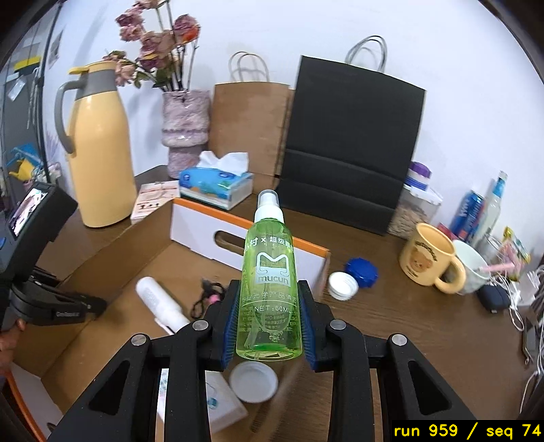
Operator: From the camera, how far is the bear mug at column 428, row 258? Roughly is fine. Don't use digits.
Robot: ten inches
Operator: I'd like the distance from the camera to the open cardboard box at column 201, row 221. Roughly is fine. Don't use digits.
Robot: eleven inches
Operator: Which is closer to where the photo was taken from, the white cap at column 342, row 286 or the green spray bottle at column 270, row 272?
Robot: the green spray bottle
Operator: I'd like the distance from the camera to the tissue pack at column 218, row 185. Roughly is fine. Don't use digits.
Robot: fifteen inches
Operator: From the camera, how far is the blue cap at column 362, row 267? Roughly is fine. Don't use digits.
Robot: eleven inches
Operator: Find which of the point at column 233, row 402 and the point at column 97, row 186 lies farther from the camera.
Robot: the point at column 97, row 186
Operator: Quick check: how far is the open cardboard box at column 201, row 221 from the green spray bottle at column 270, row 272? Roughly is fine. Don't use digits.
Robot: eight inches
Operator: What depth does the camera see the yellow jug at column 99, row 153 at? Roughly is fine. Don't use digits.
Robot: ten inches
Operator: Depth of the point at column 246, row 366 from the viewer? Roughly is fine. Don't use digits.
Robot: seven inches
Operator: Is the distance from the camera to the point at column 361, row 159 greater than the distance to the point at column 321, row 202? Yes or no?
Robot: no
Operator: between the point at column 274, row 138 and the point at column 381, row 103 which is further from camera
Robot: the point at column 274, row 138
